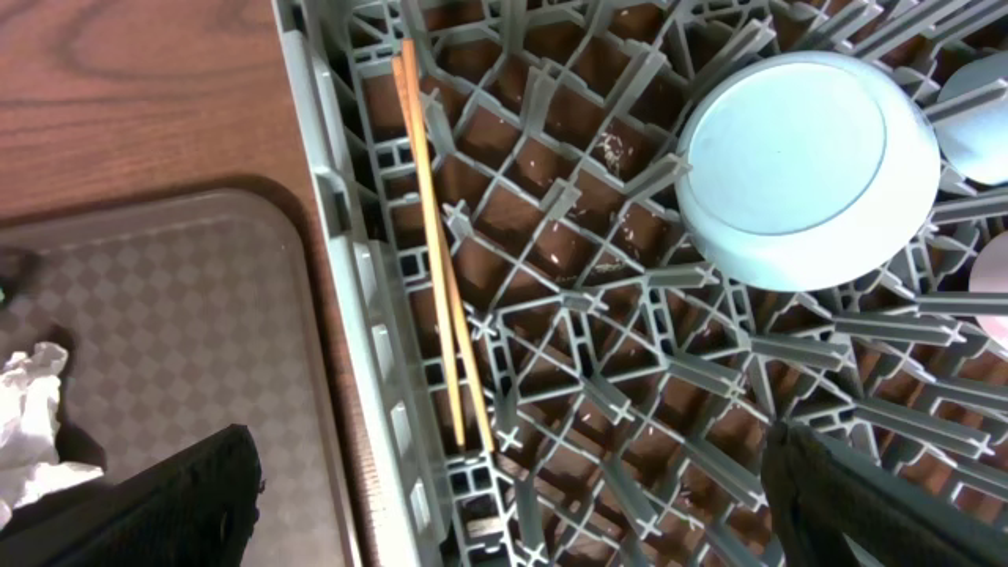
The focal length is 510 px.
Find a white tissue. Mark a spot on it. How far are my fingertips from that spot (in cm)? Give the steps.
Where the fingertips would meet: at (498, 469), depth ≈ 9.5 cm
White tissue: at (37, 474), depth ≈ 30.1 cm
Ahead = object depth - fingertip depth = 30.1 - 9.5 = 20.6 cm
Right of the fingertips ≈ -27.4 cm
Down from the fingertips ≈ 8.0 cm
Distance = √(ahead² + right² + down²) = √(20.6² + (-27.4)² + 8.0²) = 35.2 cm
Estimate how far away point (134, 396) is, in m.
0.318
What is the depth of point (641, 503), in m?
0.248
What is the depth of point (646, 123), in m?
0.318
